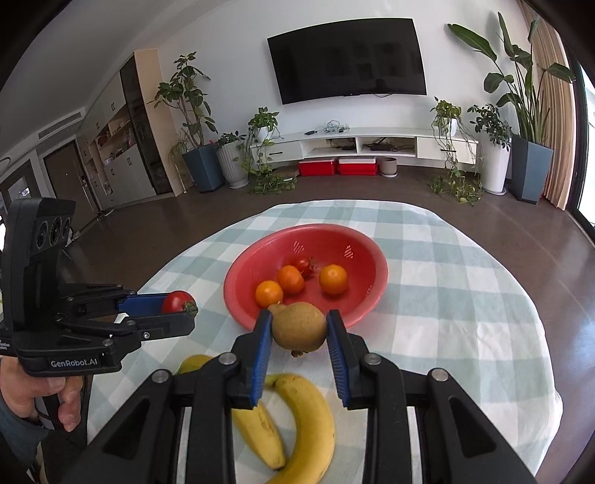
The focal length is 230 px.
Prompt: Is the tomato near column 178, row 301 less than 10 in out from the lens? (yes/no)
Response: yes

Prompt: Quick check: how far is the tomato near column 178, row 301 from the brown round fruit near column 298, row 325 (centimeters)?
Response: Approximately 10 cm.

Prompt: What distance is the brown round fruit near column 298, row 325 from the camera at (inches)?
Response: It's roughly 4 in from the lens.

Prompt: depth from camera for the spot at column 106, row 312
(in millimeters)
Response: 142 mm or so.

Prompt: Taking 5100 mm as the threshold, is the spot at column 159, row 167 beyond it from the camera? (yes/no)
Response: no

